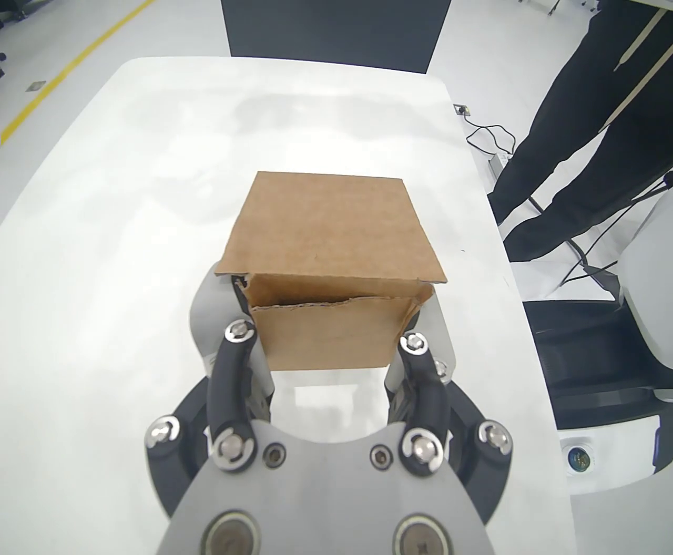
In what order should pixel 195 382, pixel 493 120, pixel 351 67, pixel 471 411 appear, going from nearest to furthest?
1. pixel 471 411
2. pixel 195 382
3. pixel 351 67
4. pixel 493 120

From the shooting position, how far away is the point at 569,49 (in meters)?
2.61

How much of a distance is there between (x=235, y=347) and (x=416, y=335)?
2.38 inches

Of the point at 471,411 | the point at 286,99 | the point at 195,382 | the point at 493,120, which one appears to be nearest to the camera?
the point at 471,411

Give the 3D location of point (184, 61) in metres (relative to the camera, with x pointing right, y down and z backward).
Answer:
(-0.260, -0.397, -0.424)

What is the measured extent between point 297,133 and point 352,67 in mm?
224

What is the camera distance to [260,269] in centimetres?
8.8

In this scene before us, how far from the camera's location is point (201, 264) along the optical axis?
255 mm

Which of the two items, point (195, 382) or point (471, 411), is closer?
point (471, 411)

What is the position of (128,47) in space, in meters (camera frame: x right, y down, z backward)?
(-1.580, -1.850, -1.777)

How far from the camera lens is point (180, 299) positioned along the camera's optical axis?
9.35 inches

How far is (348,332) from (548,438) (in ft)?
0.74

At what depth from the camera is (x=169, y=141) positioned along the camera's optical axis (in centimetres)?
33.2

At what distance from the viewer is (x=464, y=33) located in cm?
238.8

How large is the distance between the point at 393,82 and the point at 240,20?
75.1 cm

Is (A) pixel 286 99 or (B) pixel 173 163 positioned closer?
(B) pixel 173 163

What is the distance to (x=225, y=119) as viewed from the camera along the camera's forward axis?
1.177 ft

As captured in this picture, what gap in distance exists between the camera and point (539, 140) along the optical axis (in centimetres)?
73.9

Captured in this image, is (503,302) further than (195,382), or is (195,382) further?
(503,302)

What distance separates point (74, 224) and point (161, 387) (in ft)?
0.73

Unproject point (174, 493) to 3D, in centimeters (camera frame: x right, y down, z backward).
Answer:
(-3.8, 5.3, -5.8)

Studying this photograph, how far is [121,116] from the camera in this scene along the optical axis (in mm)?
350

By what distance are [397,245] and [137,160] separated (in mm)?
379
